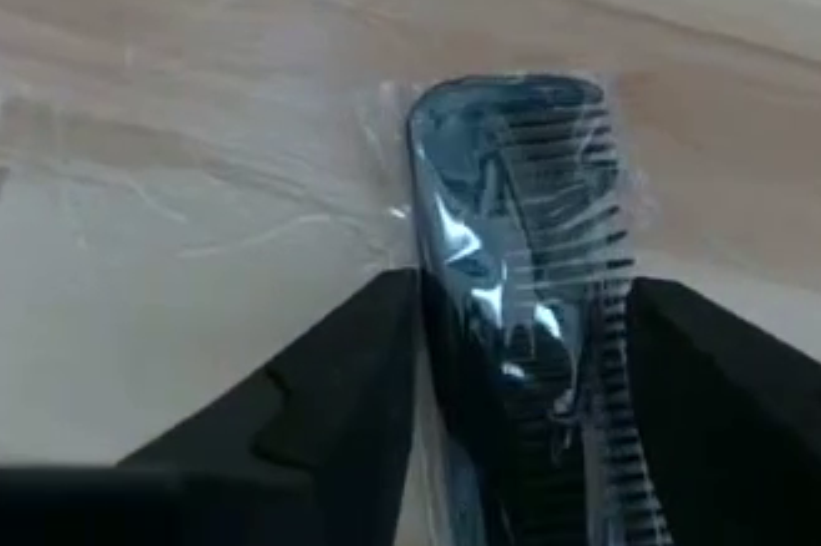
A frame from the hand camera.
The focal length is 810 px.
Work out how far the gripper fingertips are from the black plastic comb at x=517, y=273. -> 1.3 centimetres
